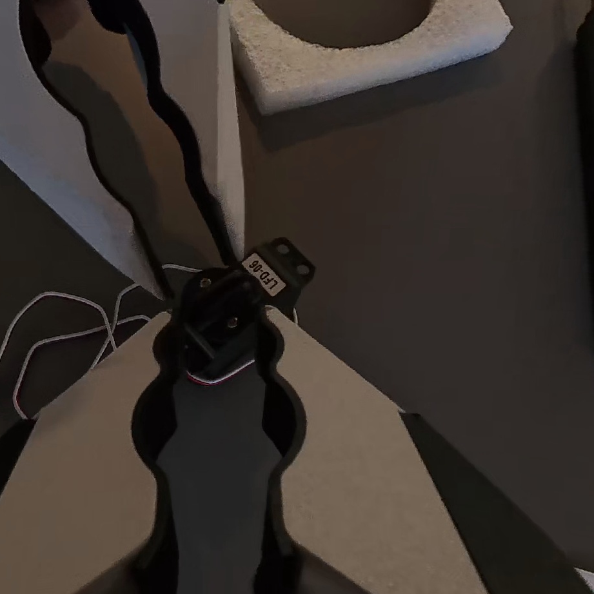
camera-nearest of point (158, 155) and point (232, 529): Point (232, 529).
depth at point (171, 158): 0.222 metres.
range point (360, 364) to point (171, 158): 0.116 metres.
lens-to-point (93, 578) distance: 0.060 metres.
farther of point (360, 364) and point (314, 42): Point (314, 42).
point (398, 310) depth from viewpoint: 0.214 metres.
